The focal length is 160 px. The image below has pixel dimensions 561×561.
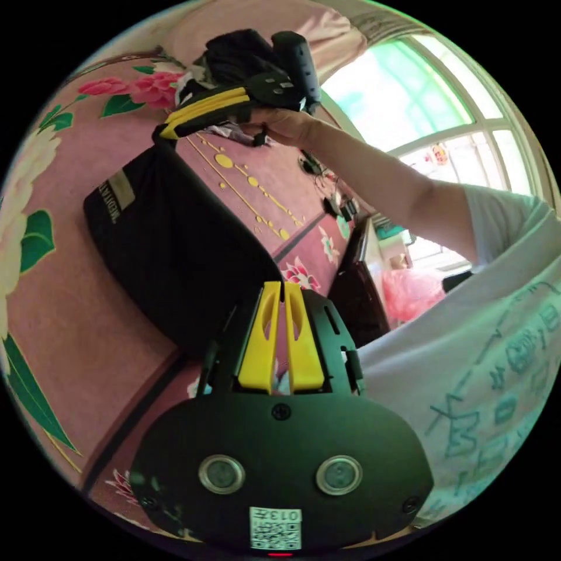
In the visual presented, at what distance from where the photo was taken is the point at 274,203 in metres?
0.475

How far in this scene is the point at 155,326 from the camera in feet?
0.662

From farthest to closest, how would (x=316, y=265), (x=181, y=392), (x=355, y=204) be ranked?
1. (x=355, y=204)
2. (x=316, y=265)
3. (x=181, y=392)

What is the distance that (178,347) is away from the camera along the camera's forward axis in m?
0.219

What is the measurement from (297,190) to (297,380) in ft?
2.232

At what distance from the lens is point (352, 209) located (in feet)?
2.965

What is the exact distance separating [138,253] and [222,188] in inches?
10.10

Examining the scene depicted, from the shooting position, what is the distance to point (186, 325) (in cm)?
23.1

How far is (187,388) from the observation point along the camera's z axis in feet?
0.696

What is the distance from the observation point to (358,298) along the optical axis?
2.476 feet

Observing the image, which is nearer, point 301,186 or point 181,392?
point 181,392

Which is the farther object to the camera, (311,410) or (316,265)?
(316,265)

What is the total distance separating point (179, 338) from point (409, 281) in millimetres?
924

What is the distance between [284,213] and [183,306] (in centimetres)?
40.8

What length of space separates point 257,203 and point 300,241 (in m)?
0.181

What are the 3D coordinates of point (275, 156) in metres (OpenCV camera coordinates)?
(-0.028, -0.528, 0.555)

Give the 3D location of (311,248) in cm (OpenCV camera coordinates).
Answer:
(10.0, -13.0, 56.0)

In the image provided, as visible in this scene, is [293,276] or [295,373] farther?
[293,276]

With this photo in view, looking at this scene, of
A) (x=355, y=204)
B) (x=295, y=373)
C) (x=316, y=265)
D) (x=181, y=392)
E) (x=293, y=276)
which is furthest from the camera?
(x=355, y=204)

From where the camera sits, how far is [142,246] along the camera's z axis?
0.205 metres

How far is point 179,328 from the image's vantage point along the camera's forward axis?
0.223 metres

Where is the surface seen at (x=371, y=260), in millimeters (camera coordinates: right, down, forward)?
(417, -114, 697)

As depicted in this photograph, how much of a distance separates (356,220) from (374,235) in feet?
0.690
